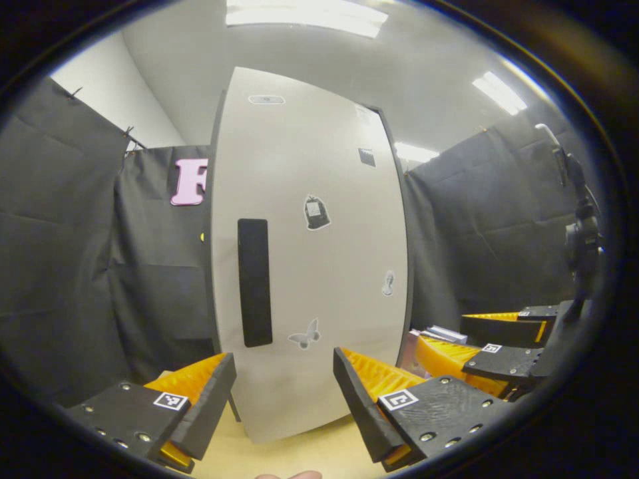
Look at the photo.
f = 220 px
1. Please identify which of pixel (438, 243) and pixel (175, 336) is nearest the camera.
pixel (175, 336)
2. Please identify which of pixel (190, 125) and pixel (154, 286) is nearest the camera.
pixel (154, 286)
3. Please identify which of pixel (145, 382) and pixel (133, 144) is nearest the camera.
pixel (145, 382)
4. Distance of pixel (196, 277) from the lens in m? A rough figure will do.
It's about 0.88 m away.
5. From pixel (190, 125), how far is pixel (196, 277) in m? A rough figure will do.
I'd say 2.34 m.
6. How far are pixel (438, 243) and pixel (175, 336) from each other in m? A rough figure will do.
Close to 1.42 m.
